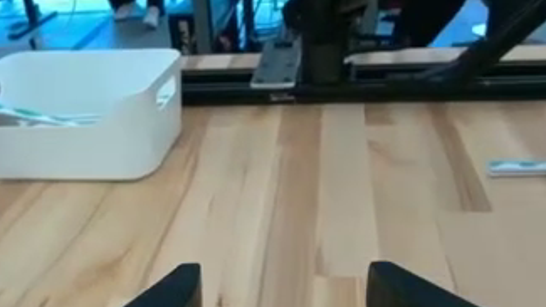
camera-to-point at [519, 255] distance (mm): 368
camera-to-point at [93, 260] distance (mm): 382
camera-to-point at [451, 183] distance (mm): 453
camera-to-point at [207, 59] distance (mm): 774
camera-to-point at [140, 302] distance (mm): 82
